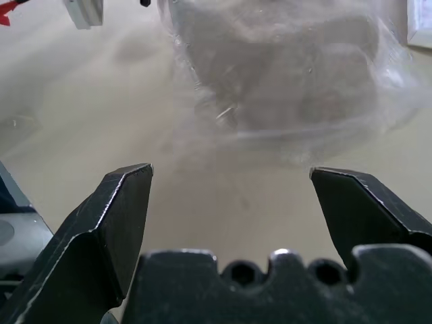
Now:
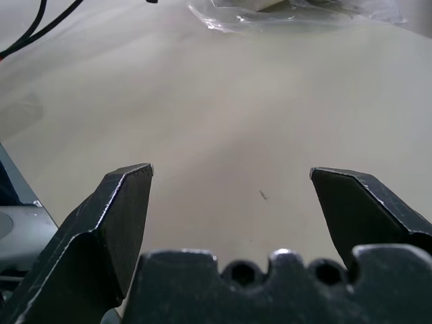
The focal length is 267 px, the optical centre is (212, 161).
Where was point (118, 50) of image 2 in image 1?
[110, 62]
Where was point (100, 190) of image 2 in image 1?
on the gripper
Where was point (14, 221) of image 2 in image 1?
[14, 228]
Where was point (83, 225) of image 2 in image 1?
on the gripper
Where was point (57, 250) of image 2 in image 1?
on the gripper
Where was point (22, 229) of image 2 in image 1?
[22, 235]
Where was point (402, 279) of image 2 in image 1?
on the gripper
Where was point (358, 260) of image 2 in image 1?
on the gripper
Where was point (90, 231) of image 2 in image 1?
on the gripper
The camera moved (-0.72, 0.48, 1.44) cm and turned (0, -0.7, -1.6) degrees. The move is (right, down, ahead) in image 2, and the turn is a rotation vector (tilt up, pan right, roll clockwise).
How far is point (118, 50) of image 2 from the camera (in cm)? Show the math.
Same point in image 1: (110, 62)
Lens distortion: small
Corrected for the turn = (110, 62) rotated by (0, 0.7, 1.6) degrees = (117, 60)
Parallax in y = 60 - 50 = 10 px
Pixels from centre = 60 - 161 = -101 px
Depth = (focal length · move down - pixels from centre · move ahead) / parallax = (267 · 0.48 - (-101) · 1.44) / 10 = (128.16 - (-145.44)) / 10 = 273.6 / 10 = 27.4 cm
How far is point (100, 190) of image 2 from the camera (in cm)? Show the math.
Same point in image 1: it moves with the camera, so can't triangulate
Depth ≈ 7.0 cm
